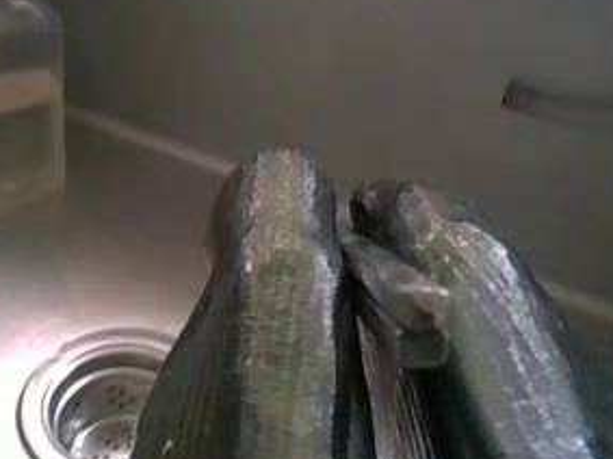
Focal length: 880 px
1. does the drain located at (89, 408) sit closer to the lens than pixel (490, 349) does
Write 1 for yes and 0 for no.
0
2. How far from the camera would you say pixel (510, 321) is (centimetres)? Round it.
7 cm
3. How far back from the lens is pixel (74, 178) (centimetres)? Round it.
59 cm
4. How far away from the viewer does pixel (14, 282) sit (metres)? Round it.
0.52 m
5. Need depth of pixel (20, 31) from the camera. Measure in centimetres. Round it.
49 cm
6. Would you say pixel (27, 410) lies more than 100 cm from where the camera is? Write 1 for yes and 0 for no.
0
